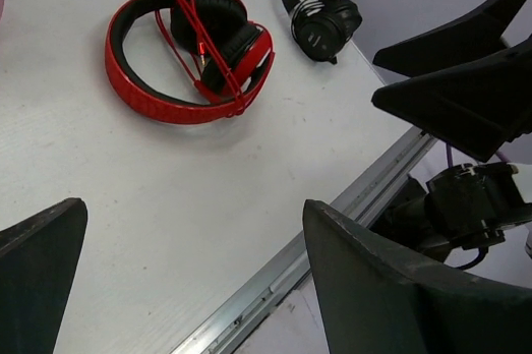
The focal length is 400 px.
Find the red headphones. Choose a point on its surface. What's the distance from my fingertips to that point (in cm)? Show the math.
Where the fingertips would meet: pixel (192, 208), depth ≈ 14.9 cm
Red headphones: pixel (211, 26), depth ≈ 44.1 cm
Forward = object depth - fingertip depth = 44.1 - 14.9 = 29.2 cm
Right of the fingertips ≈ 1.0 cm
Down from the fingertips ≈ -16.8 cm
Distance = √(forward² + right² + down²) = √(29.2² + 1.0² + (-16.8)²) = 33.7 cm
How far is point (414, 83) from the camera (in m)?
0.259
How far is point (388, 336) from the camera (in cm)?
7.7
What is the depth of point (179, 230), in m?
0.385
